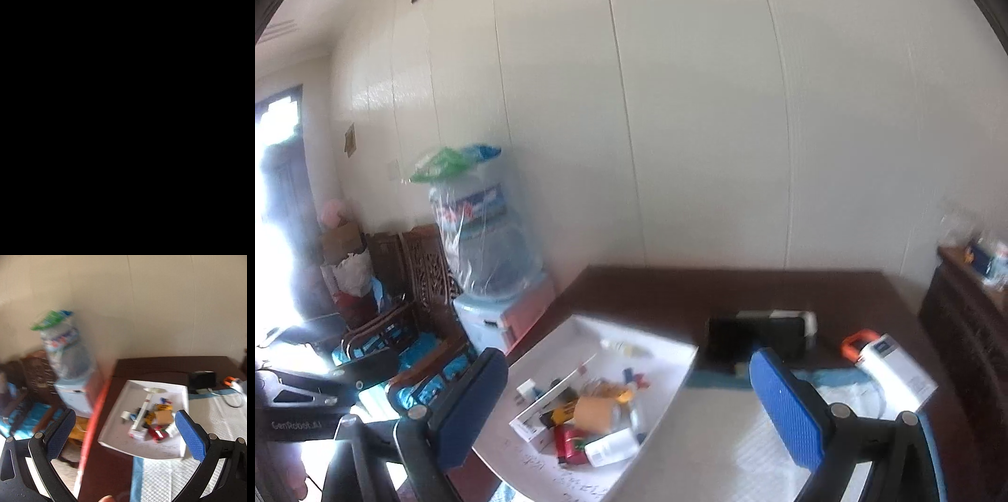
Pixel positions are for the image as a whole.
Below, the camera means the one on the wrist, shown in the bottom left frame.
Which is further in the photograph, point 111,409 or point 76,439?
point 76,439

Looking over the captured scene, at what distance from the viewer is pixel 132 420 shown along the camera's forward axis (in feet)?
1.335

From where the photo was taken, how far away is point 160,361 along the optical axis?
2.330 ft

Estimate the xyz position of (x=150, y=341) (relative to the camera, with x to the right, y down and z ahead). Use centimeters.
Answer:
(16.9, -23.6, 71.7)

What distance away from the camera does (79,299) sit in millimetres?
615

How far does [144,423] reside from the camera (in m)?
0.355

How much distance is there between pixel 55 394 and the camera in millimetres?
1014

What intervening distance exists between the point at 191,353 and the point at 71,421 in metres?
0.826

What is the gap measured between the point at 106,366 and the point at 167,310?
58.1 cm

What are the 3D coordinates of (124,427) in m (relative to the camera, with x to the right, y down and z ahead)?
(0.004, 0.169, 0.387)

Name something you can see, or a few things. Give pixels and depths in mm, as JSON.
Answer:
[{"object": "red flat packet", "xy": [156, 434], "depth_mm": 332}, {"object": "shallow white cardboard tray", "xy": [166, 451], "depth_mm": 292}, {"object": "dark brown wooden table", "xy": [146, 366], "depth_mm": 684}, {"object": "long white tube-like box", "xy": [142, 414], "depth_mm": 388}]

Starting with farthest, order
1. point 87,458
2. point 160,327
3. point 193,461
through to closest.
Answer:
point 160,327 → point 87,458 → point 193,461

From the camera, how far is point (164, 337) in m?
0.686

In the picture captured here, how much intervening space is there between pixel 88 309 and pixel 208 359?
0.857 metres

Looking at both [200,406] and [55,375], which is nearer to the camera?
[200,406]

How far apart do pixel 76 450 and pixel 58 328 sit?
3.062 ft

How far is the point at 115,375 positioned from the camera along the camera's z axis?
655mm

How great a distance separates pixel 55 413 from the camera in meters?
0.801
